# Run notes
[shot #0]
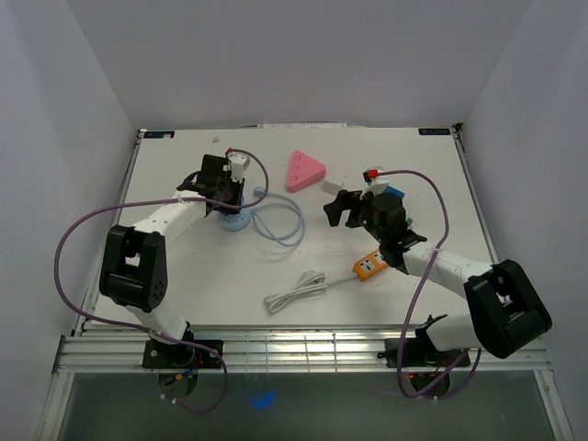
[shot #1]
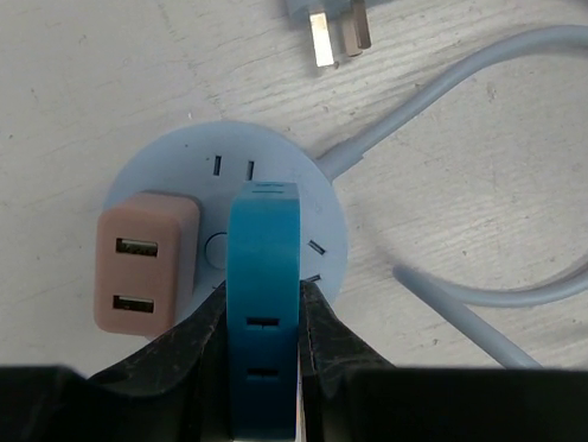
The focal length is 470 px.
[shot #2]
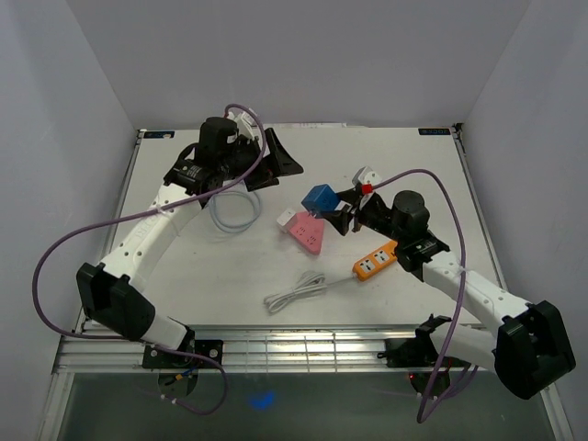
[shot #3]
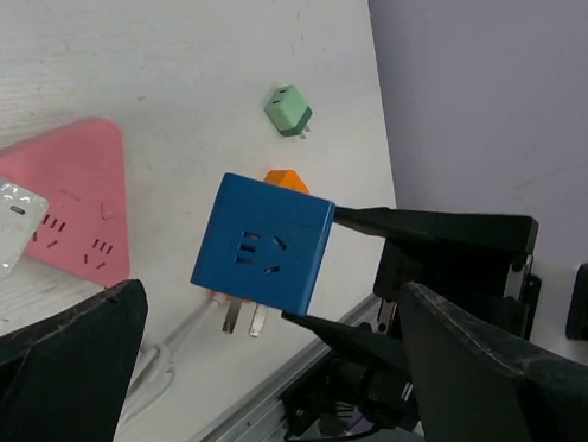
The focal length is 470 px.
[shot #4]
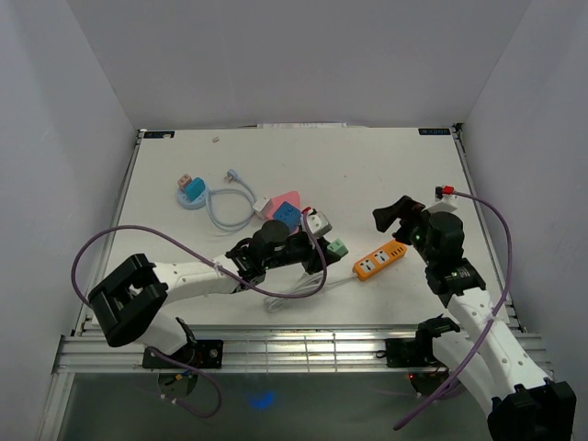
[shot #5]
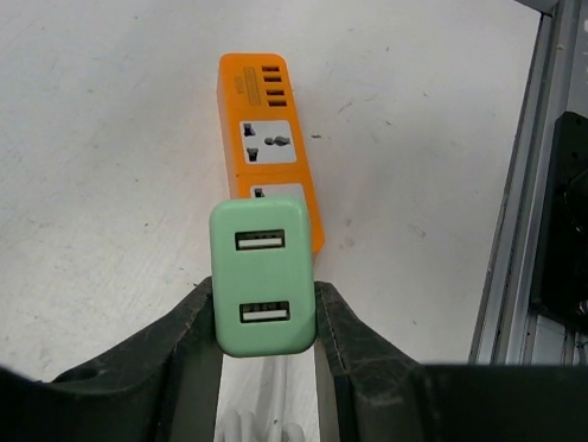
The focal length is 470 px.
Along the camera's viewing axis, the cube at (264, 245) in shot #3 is 22.7cm out.
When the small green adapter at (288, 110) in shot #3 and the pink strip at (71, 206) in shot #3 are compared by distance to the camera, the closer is the pink strip.
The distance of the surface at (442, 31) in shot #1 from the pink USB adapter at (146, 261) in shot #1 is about 15.6cm.
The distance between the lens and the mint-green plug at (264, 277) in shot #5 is 11.6cm.
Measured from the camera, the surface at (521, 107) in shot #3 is 65.3cm away.
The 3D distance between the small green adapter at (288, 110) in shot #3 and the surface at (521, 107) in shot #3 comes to 34.4cm.
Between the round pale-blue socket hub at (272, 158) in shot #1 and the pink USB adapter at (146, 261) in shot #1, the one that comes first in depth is the pink USB adapter.
